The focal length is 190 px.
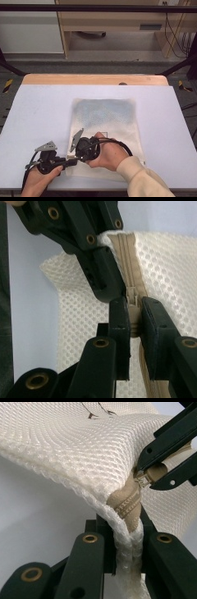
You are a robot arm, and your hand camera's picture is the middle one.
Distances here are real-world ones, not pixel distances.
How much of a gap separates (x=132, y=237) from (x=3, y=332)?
0.23m

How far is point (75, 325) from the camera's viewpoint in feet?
0.50

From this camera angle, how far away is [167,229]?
6.26 inches

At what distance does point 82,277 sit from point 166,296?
7.0 centimetres

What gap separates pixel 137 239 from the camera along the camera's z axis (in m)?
0.09

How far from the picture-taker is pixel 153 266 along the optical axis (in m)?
0.09

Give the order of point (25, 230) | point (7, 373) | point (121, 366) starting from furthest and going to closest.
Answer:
point (7, 373), point (25, 230), point (121, 366)

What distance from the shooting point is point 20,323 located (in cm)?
15.7

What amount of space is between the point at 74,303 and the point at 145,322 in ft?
0.27

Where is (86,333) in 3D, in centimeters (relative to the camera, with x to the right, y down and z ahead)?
(-0.9, 2.6, 14.5)

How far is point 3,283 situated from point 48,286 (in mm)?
128

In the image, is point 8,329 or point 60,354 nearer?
point 60,354

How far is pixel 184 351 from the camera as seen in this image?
2.36 inches

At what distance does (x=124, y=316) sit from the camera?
8.1cm

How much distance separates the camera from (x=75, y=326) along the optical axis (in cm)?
15.1

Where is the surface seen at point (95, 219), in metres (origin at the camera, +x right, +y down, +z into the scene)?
(-0.001, -0.050, 0.121)

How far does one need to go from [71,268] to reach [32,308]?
1.90 inches

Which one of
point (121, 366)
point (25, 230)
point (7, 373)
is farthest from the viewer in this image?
point (7, 373)

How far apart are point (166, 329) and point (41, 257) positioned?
128 mm

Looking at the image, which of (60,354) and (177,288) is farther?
(60,354)

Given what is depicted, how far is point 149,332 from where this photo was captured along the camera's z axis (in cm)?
7.7

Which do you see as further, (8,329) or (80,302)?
(8,329)

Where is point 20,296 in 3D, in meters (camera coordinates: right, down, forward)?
(-0.063, -0.003, 0.161)
